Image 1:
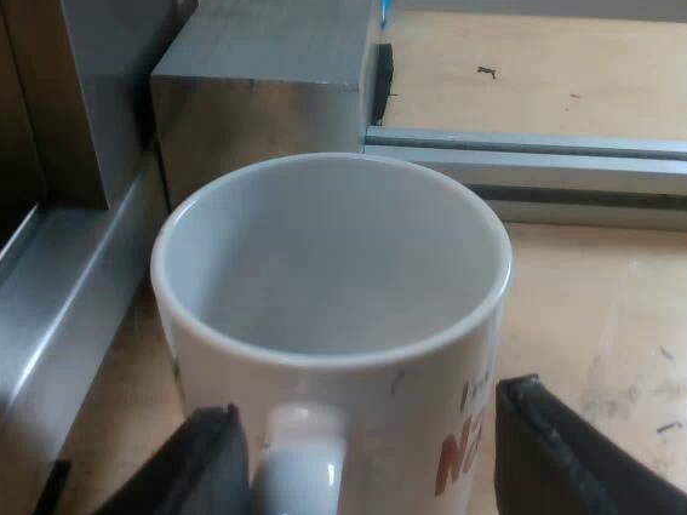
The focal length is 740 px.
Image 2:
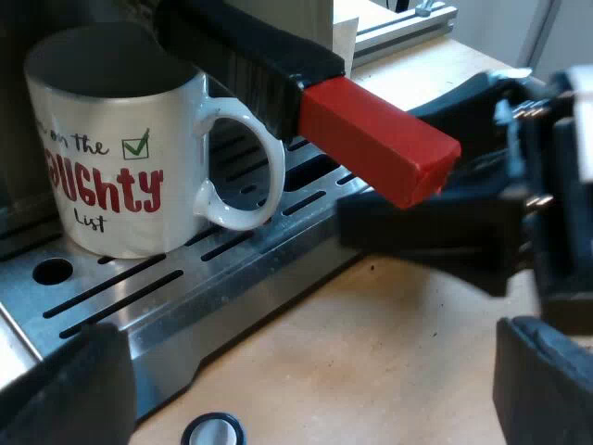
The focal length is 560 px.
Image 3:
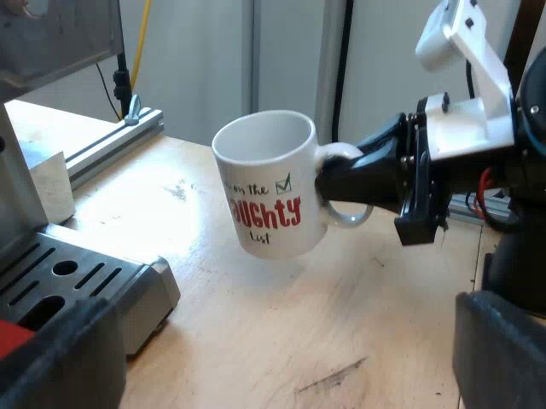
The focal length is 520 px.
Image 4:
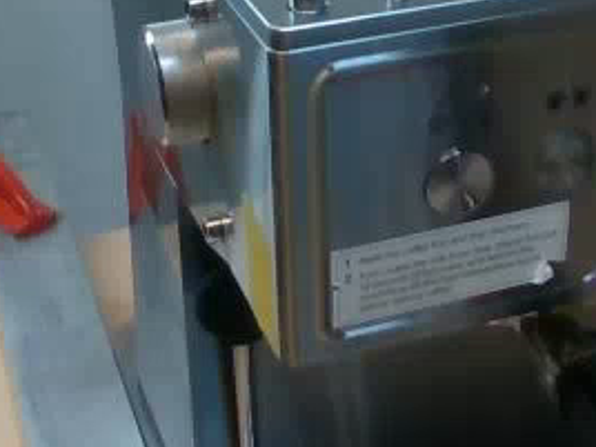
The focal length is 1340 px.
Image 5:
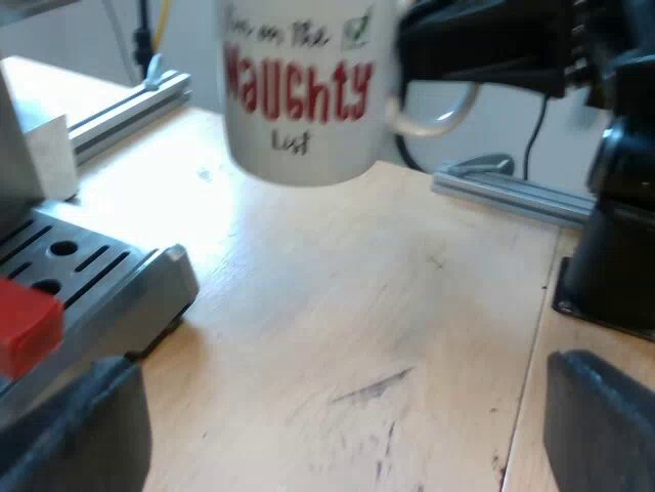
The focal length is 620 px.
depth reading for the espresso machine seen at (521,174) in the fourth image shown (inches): 14.1
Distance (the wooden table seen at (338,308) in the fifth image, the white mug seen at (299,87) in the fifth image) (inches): 9.9
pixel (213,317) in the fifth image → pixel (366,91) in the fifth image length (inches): 9.8
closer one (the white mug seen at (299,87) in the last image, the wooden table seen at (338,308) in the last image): white mug
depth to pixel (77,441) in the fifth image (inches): 3.6
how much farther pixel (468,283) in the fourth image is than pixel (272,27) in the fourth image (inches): 1.9
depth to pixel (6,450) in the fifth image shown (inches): 3.3
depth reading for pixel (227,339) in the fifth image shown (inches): 17.4
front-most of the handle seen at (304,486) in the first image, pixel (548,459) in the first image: pixel (548,459) in the first image
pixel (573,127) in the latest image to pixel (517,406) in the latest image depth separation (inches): 39.0
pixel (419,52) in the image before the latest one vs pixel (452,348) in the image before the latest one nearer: pixel (419,52) in the image before the latest one
